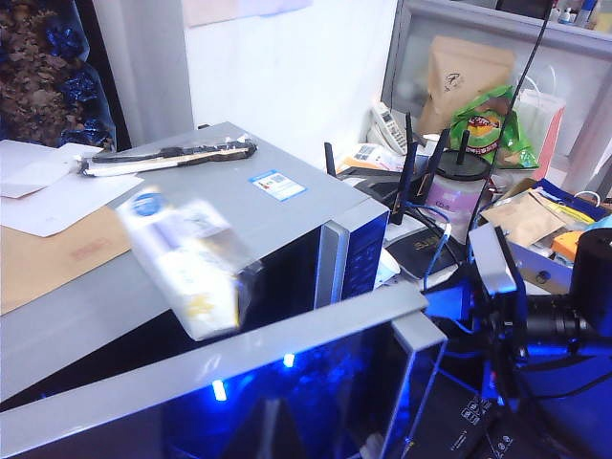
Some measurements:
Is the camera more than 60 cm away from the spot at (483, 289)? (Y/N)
N
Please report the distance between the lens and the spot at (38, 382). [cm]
30.6 cm
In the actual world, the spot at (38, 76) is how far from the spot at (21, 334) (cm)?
44.9 cm
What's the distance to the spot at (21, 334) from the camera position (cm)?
33.5 cm
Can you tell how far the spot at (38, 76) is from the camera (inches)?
24.5 in
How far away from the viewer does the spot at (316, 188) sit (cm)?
54.1 cm
